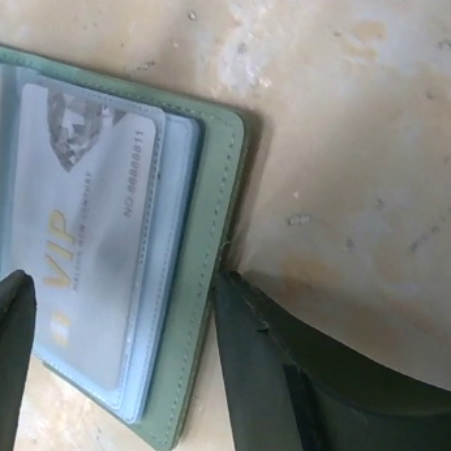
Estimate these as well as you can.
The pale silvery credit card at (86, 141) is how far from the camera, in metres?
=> about 0.164 m
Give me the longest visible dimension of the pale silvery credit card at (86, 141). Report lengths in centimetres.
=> about 8.5 cm
